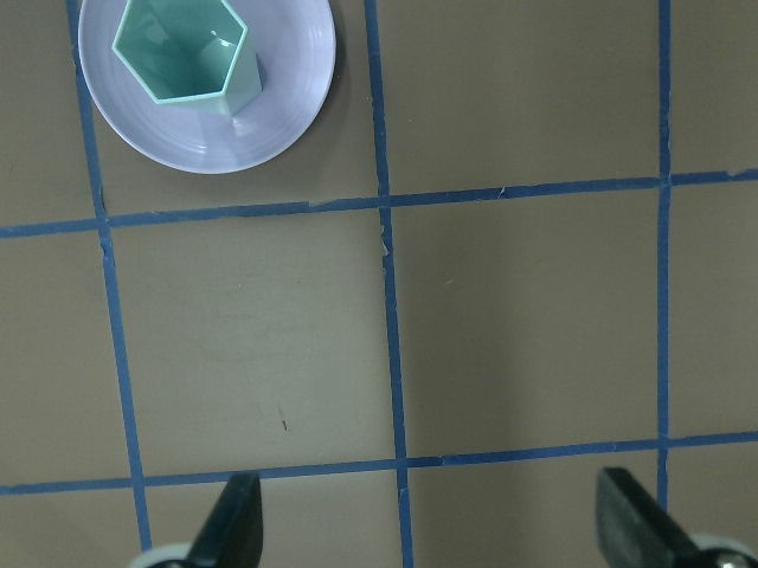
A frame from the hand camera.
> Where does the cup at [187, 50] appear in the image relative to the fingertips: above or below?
above
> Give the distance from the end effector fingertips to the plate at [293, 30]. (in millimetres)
401 millimetres
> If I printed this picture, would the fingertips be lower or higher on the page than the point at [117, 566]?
higher
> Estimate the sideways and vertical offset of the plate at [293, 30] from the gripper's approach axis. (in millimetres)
87 millimetres left / 232 millimetres up
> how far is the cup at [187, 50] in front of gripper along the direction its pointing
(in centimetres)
30.0 centimetres
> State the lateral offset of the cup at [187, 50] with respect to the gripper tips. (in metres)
0.169 metres left
